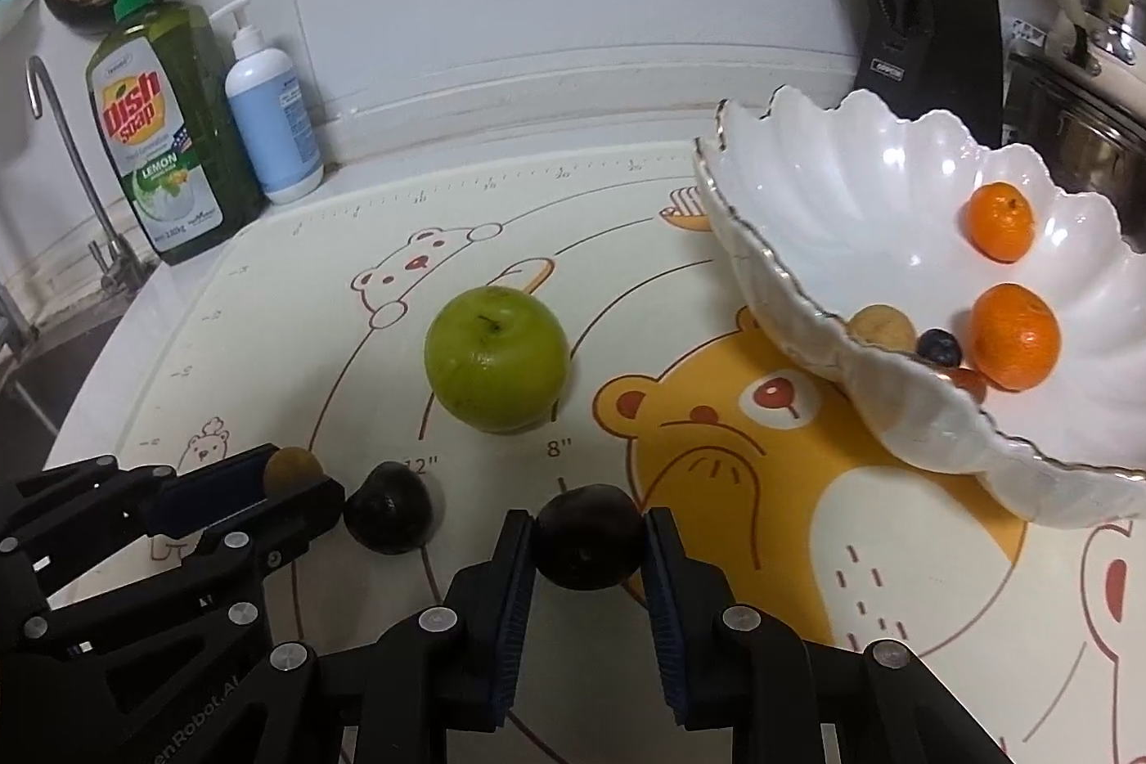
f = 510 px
- How far apart are the white scalloped bowl located at [842, 213] and the small brown fruit located at [880, 328] in real space, point to point?
A. 44 cm B. 23 cm C. 12 cm
- C
- Could you tell me whether the dark plum located at [590, 546] would fit into a gap 6 cm wide?
A. No B. Yes
- B
- I'm trying to tell which is farther from the camera, the dark berry located at [940, 346] or the white scalloped bowl located at [842, 213].
A. the white scalloped bowl B. the dark berry
- A
- Which is closest to the camera between the small brown fruit located at [880, 328] and the dark plum located at [590, 546]?
A. the small brown fruit B. the dark plum
- B
